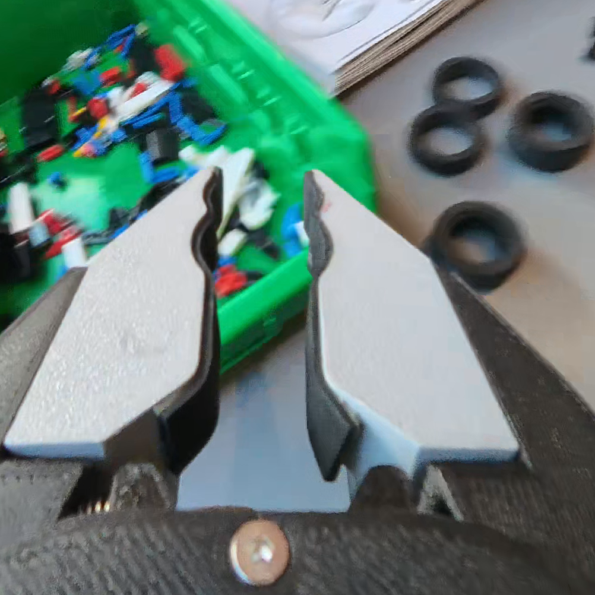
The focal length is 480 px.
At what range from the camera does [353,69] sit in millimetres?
291

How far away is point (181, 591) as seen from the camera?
2.04 inches

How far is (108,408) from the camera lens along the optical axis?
0.230 feet

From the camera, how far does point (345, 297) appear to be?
9.0cm

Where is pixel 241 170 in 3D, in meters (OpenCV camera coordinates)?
(-0.034, -0.079, 0.275)

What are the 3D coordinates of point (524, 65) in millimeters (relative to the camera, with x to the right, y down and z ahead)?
(146, -154, 299)

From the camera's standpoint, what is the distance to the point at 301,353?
25.7cm

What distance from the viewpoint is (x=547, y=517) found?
6.4cm

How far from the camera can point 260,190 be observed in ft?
0.911

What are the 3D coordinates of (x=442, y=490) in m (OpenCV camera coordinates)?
(0.018, 0.023, 0.066)

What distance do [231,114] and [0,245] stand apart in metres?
0.156

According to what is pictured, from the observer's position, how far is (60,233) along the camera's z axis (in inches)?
11.22

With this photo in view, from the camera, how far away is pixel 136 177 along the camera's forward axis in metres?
0.299

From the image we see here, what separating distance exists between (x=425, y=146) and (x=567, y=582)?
0.249 meters
